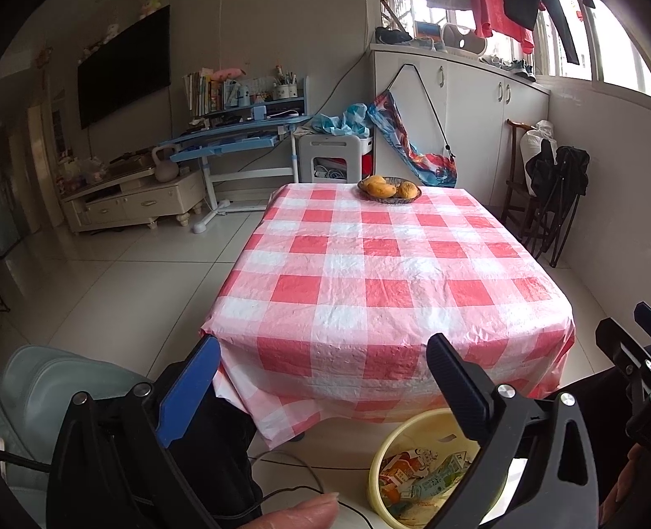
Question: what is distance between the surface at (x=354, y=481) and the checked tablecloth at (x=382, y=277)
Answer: 18.5 inches

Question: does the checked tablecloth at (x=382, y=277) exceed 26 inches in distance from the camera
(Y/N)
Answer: N

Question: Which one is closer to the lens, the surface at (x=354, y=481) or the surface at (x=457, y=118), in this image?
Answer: the surface at (x=354, y=481)

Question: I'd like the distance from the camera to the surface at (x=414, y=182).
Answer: 53.3 inches

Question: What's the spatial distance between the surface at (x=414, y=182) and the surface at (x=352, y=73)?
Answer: 30.2 inches

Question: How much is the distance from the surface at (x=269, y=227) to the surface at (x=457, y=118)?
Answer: 51.6 inches

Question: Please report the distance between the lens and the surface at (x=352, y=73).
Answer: 47.8 inches

